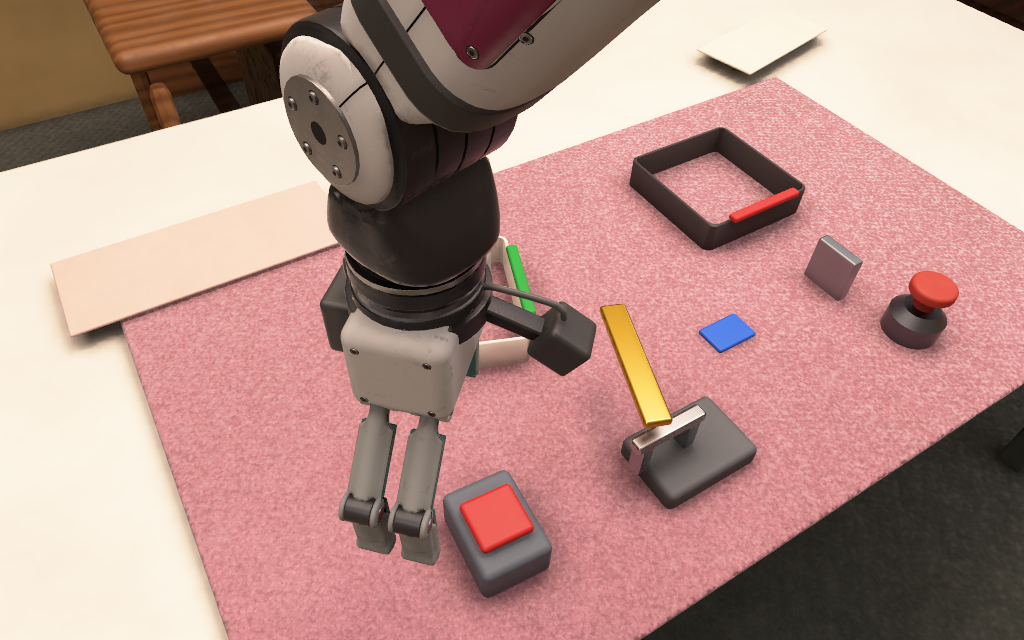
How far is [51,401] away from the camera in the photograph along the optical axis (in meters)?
0.698

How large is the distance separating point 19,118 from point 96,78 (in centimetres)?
25.6

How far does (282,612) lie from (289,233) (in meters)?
0.430

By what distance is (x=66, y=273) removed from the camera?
2.566 feet

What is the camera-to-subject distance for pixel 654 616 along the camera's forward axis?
560 millimetres

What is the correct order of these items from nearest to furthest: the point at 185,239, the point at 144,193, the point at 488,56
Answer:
the point at 488,56
the point at 185,239
the point at 144,193

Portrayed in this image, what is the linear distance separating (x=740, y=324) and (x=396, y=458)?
0.373 meters

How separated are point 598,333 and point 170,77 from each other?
2150 mm

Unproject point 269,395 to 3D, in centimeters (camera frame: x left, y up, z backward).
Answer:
(22.6, -7.0, -68.9)

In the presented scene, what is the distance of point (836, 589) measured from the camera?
1.356 m

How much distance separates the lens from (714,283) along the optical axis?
2.646 feet

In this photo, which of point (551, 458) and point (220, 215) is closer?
point (551, 458)

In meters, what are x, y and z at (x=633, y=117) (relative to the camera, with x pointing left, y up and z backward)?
(-0.173, 0.289, -1.055)

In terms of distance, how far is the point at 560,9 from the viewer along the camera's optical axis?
0.172 meters

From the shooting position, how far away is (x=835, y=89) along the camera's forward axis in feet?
3.682

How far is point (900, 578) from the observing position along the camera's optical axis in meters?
1.374

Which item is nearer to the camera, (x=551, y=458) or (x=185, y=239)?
(x=551, y=458)

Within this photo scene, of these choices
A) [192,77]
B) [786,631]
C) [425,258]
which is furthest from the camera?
[192,77]

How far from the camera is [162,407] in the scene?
67.7 centimetres

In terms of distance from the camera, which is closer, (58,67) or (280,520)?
(280,520)

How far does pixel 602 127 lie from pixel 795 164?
26.2 centimetres

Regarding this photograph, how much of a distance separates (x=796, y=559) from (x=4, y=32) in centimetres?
245.6

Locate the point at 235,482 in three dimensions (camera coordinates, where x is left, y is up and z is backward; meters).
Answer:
(0.235, -0.138, -0.627)
